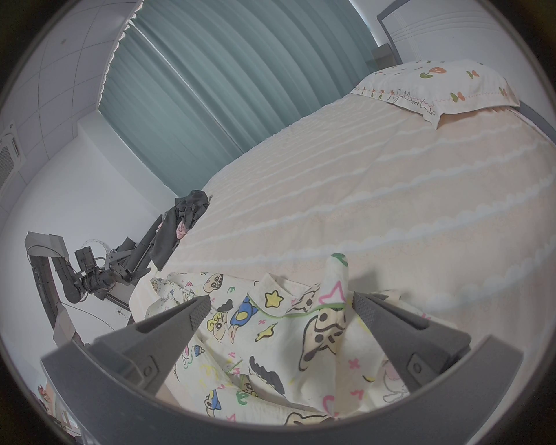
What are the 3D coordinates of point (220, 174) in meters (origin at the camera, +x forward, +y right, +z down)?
(1.267, -0.519, -0.436)

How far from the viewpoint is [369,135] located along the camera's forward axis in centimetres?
29.9

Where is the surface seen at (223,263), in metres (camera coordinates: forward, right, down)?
(0.298, -0.114, 0.086)

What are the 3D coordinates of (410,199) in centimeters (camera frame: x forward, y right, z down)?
(14.9, 16.8, -2.9)

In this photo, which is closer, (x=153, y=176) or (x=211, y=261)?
(x=211, y=261)

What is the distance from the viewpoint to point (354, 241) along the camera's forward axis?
0.167 meters

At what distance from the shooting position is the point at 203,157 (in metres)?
1.682

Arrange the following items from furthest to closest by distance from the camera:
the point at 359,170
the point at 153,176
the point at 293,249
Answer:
the point at 153,176 > the point at 359,170 > the point at 293,249

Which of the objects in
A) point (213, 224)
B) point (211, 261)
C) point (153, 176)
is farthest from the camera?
point (153, 176)

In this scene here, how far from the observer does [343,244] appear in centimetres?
17.3

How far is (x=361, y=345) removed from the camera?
0.084m

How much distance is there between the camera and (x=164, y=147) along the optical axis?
5.249 feet

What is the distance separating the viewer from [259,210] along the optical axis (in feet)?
1.178

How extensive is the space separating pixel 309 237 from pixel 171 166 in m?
2.435

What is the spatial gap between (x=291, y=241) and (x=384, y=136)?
31.3 centimetres

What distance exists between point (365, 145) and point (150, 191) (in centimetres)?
284.7

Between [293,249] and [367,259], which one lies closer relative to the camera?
[367,259]

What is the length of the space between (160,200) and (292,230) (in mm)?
2735

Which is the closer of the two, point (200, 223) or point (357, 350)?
point (357, 350)

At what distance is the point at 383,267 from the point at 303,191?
0.213 meters

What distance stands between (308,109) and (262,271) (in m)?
1.464

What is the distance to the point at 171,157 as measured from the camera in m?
1.717

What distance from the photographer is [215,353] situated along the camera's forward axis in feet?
0.493
